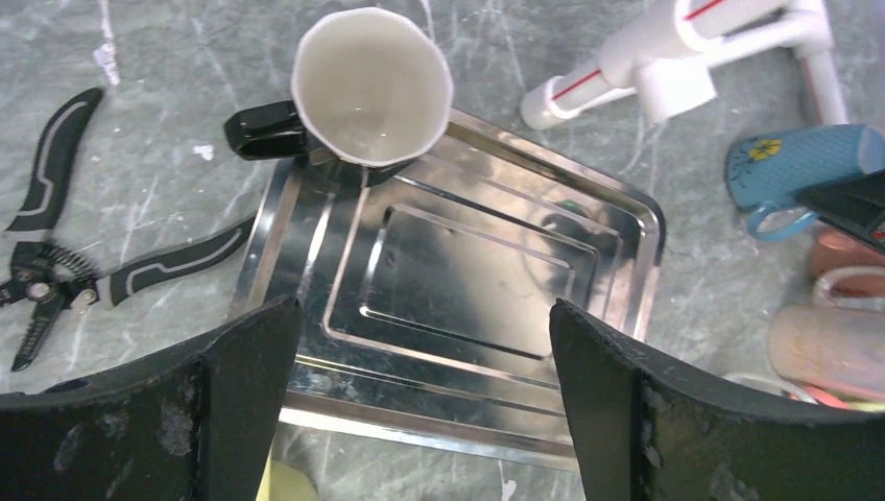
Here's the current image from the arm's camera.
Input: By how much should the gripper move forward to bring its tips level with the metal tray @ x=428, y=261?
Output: approx. 14.0 centimetres
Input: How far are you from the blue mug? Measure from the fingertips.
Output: approx. 44.9 centimetres
